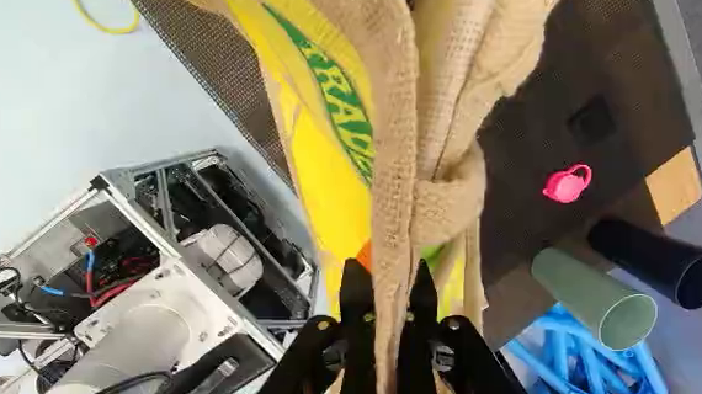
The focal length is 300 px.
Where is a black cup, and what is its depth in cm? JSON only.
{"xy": [671, 262], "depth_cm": 41.2}
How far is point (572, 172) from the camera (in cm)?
51.6
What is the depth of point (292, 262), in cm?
107.6
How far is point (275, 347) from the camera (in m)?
0.640
